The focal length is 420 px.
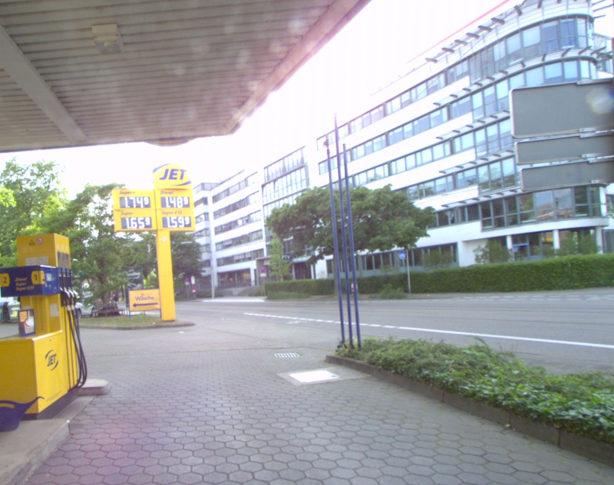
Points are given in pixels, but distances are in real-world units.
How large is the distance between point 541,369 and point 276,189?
5582cm

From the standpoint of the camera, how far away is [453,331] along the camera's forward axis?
46.8 ft

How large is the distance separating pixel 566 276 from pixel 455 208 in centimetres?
1481

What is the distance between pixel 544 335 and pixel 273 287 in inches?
1566

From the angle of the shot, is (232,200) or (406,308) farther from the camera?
(232,200)

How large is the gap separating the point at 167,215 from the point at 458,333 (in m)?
13.4

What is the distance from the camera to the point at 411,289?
3211cm

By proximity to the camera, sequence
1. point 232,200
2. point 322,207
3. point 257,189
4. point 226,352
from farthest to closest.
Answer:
point 232,200, point 257,189, point 322,207, point 226,352

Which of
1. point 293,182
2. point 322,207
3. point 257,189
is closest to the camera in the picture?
point 322,207

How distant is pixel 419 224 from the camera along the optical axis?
114 feet

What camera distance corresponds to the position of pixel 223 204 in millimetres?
79142

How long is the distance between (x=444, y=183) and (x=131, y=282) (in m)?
30.4

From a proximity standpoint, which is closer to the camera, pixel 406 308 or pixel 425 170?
pixel 406 308

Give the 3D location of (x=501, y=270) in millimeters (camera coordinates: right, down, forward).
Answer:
(11535, 1898, 30369)

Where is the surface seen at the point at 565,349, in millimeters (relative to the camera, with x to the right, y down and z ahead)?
(5470, 2434, 10942)

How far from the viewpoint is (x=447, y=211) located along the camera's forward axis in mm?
47446

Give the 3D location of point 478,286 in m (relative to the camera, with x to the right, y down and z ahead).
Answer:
(10.71, 3.06, 31.59)

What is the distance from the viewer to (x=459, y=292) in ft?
108

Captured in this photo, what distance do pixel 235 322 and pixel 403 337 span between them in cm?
972

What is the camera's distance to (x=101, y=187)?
2478cm

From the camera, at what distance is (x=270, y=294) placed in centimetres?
4360

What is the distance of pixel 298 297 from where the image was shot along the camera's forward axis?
40036mm

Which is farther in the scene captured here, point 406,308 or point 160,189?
point 406,308
